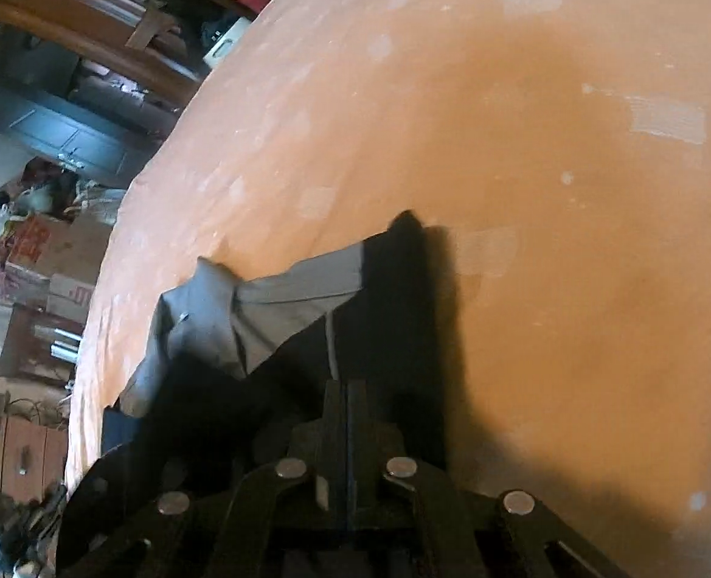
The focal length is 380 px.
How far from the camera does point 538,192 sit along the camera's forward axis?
132 mm

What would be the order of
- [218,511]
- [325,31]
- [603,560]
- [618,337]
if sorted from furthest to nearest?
[325,31], [618,337], [218,511], [603,560]

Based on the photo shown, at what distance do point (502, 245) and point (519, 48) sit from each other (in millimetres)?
112

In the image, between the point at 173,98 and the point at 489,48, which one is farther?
the point at 173,98

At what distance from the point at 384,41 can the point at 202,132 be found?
459 mm

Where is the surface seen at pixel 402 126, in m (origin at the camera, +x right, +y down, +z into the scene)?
(0.029, -0.097, 0.208)

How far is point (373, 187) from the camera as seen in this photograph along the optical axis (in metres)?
0.211

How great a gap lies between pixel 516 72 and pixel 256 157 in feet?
0.892

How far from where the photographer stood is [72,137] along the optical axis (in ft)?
5.953

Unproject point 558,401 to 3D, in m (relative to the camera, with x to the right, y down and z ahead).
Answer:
(0.062, 0.034, 0.099)

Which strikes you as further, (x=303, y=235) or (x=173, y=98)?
(x=173, y=98)

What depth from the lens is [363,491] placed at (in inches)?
2.93

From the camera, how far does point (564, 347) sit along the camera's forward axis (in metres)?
0.105

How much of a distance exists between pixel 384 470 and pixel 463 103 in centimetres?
17.6

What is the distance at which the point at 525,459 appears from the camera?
99 millimetres

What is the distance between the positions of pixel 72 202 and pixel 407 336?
7.618 ft

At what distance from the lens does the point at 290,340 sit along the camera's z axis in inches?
7.82

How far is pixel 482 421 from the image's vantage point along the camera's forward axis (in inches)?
4.54

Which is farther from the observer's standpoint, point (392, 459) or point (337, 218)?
point (337, 218)

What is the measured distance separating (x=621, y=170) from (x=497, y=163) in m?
0.057

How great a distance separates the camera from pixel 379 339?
0.157 m

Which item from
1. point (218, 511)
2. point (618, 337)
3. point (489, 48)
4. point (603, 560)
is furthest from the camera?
point (489, 48)

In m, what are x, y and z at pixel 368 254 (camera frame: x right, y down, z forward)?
(0.006, -0.017, 0.182)
